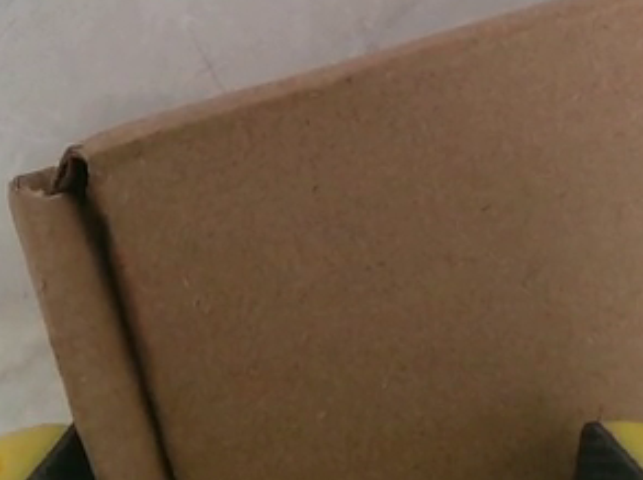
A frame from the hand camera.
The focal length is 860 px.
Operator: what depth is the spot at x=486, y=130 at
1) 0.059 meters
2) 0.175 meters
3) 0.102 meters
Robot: 3) 0.102 meters
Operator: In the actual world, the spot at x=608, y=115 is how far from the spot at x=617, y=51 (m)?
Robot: 0.008 meters
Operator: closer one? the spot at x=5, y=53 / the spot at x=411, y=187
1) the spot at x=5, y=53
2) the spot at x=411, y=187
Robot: 2) the spot at x=411, y=187
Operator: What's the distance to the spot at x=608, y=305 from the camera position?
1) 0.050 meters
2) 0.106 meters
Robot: 2) 0.106 meters
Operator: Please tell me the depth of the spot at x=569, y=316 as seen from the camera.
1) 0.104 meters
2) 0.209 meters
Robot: 1) 0.104 meters
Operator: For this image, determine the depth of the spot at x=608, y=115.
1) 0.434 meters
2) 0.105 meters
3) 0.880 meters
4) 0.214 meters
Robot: 2) 0.105 meters
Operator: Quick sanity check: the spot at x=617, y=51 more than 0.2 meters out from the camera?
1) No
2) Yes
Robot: 1) No
